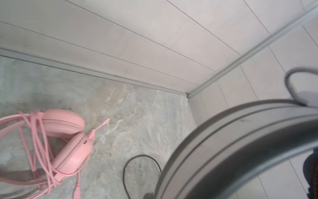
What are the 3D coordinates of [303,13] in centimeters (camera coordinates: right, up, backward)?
(55.4, 30.5, -66.1)

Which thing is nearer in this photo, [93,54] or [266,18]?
[93,54]

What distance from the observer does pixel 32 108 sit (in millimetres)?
423

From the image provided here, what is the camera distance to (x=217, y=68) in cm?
86.5

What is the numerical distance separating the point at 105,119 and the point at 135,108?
0.164m

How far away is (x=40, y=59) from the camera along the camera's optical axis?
500 millimetres

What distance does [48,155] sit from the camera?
0.341 m

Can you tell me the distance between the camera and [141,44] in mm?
598

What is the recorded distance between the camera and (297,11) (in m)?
0.655

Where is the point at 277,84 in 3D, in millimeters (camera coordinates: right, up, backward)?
(496, 59, -708)

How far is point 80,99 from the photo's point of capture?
1.722ft

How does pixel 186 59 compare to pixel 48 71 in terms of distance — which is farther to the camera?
pixel 186 59

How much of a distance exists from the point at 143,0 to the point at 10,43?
1.275 feet

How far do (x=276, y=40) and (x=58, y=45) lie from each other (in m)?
0.846

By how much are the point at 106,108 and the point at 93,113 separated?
2.09 inches

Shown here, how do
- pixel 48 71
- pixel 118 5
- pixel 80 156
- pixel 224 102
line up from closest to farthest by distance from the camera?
pixel 80 156 → pixel 118 5 → pixel 48 71 → pixel 224 102

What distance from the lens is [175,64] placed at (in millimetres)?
748

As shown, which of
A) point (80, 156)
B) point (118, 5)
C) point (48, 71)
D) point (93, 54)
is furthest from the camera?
point (93, 54)

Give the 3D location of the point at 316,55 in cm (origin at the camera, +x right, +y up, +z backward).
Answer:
(58.2, 15.3, -63.5)

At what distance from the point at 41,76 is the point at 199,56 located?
59.4cm

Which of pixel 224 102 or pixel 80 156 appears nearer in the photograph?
pixel 80 156

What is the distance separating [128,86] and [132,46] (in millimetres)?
160

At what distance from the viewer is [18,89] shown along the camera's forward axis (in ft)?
1.386
